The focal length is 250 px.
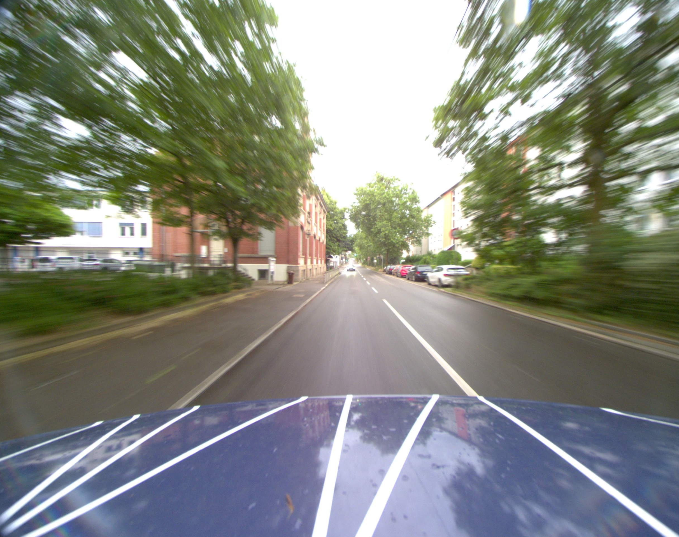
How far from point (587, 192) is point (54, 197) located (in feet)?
60.0

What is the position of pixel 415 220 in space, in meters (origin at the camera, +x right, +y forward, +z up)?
(14.41, 47.54, 8.99)

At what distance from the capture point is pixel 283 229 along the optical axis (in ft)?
56.2

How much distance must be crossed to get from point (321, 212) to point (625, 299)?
1346 inches

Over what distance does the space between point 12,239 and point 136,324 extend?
18946 millimetres

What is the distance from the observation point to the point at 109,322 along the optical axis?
252 inches

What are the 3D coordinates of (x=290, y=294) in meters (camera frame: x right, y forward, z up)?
(-2.70, 14.22, -1.43)

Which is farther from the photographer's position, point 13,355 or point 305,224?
point 305,224

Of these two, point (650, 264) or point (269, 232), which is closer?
point (650, 264)

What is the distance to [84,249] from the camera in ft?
108

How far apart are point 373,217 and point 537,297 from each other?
4862cm

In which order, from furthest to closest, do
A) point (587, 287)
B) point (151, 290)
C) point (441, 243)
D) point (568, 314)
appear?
point (441, 243), point (151, 290), point (568, 314), point (587, 287)

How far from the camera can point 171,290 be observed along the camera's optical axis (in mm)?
8449

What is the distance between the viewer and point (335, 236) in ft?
145

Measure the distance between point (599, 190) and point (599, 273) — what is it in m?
2.81

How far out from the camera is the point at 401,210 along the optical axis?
137 ft

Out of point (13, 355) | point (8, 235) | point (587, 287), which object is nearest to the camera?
point (13, 355)

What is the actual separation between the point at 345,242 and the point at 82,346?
40.2 metres

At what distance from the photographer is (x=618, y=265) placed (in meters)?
4.81

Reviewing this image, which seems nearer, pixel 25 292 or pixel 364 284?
pixel 25 292

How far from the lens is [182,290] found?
904 cm

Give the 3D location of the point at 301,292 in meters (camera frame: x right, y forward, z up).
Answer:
(-2.24, 15.42, -1.41)

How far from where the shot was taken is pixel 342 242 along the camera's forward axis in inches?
1758
